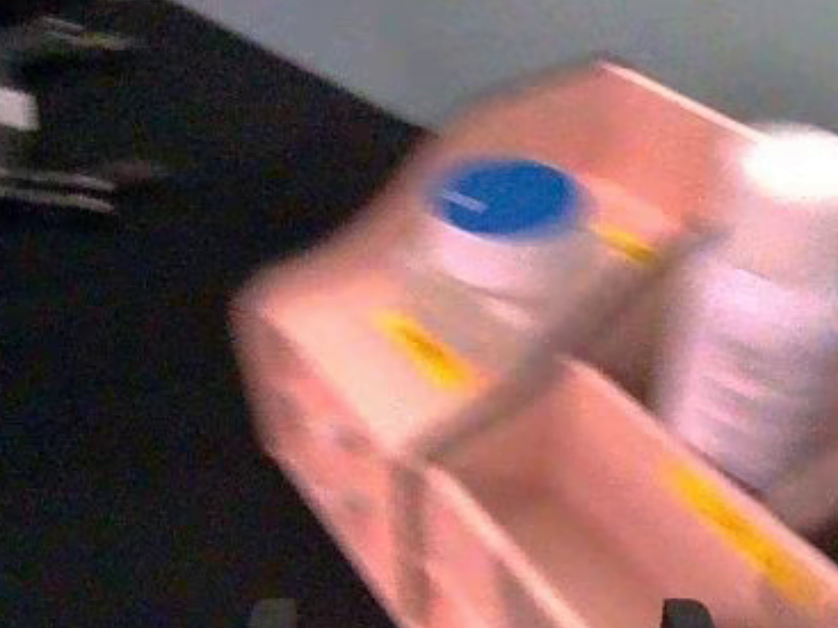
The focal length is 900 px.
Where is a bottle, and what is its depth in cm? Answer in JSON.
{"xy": [766, 302], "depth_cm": 22.2}
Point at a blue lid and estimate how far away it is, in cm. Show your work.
Position in the image: (496, 195)
Opposite edges: (430, 197), (578, 197)
Size in pixels = 578 − 430 = 148 px
Real size ≈ 4.9 cm
Depth = focal length × real size ÷ size in pixels = 900 × 4.9 ÷ 148 = 29.8 cm
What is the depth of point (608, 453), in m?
0.29
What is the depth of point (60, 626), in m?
0.34
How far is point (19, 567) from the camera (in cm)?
36.2
